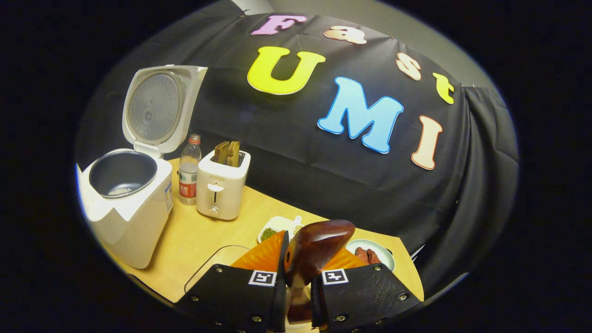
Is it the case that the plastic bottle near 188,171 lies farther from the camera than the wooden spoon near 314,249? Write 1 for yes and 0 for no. 1
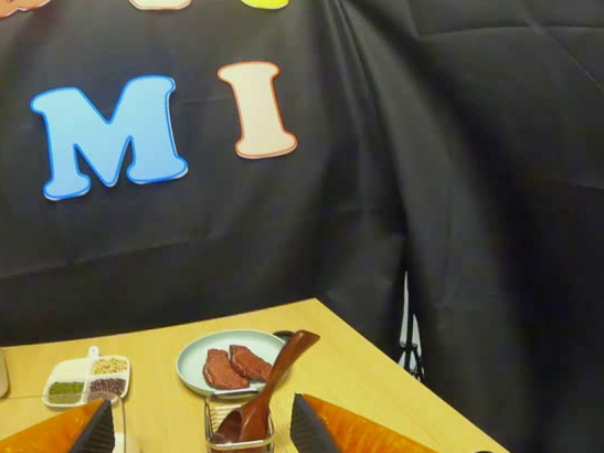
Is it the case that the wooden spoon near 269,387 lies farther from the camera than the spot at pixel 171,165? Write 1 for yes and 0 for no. 0
